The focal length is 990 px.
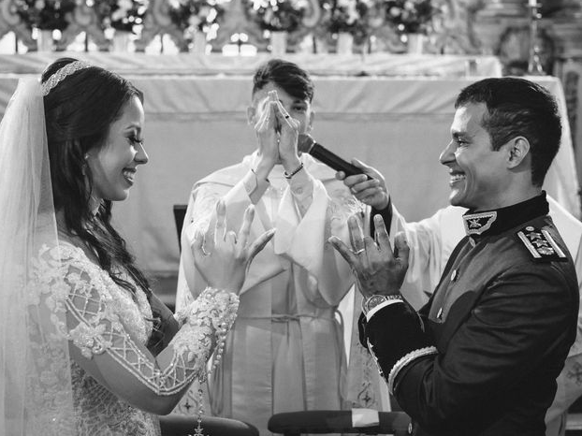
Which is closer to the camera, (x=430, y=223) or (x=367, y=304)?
(x=367, y=304)

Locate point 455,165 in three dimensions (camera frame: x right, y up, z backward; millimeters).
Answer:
(458, 147, -2754)

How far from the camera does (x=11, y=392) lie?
8.47 ft

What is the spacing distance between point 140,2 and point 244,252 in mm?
5443

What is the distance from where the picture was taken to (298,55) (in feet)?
24.3

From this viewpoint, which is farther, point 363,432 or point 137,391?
point 363,432

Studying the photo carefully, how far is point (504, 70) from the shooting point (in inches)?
320

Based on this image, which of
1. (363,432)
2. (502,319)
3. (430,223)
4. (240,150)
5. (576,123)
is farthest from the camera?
(576,123)

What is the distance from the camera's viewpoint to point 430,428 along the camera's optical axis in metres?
2.50

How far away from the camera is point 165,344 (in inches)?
118

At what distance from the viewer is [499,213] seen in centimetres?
258

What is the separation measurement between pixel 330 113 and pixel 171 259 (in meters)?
1.30

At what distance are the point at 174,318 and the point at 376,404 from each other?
56.5 inches

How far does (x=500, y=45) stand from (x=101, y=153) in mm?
6258

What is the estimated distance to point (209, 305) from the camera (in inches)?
106

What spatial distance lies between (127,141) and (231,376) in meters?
1.60

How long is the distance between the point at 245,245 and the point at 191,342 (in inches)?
12.1

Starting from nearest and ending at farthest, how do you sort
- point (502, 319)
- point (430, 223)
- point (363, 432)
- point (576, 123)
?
point (502, 319) → point (363, 432) → point (430, 223) → point (576, 123)

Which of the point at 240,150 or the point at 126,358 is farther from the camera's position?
the point at 240,150

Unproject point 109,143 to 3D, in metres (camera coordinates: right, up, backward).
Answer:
(-0.50, 0.21, -2.72)

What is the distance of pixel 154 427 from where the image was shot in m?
2.90

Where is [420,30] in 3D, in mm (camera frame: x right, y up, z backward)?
(1030, 1492, -7857)

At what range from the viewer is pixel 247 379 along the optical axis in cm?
405
